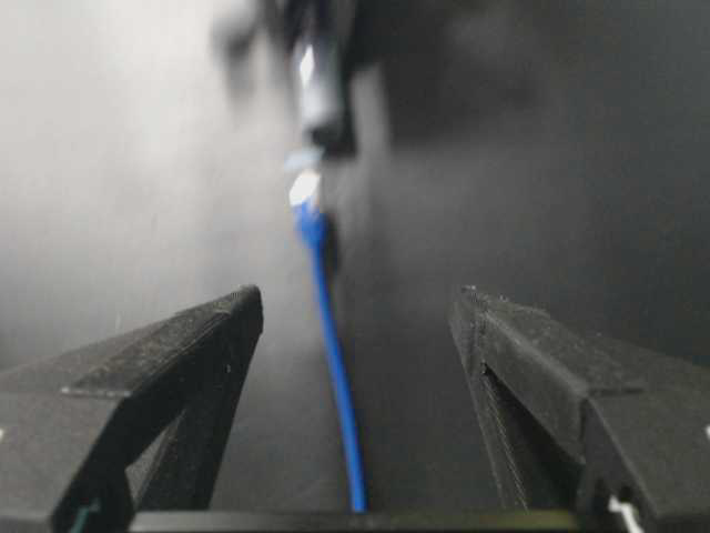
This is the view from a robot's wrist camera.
Estimate the real-world distance between the point at x=586, y=311 and the point at x=472, y=419.
a. 68 millimetres
b. 33 millimetres
c. 47 millimetres
Answer: a.
How far is the point at x=137, y=257 from where the picture was taken?
a. 176 millimetres
b. 355 millimetres
Answer: b.
How long would a straight line from the point at x=137, y=257 to the point at x=610, y=259 be?
a. 53 millimetres
b. 109 millimetres
c. 222 millimetres
Answer: c.
Judging by depth only, is the point at x=586, y=311 nearer to the viewer than the point at x=292, y=27?
a. Yes
b. No
Answer: a.
Give me the depth of the point at x=610, y=259.
a. 222 millimetres
b. 317 millimetres
Answer: b.
Where along the depth axis is the point at x=208, y=279, counting from the camera?
a. 345 millimetres
b. 240 millimetres
c. 496 millimetres
d. 713 millimetres
Answer: a.
The point at x=292, y=27 to the point at x=582, y=304, how far?
a. 301 millimetres
b. 456 millimetres
c. 198 millimetres
d. 130 millimetres
Answer: c.
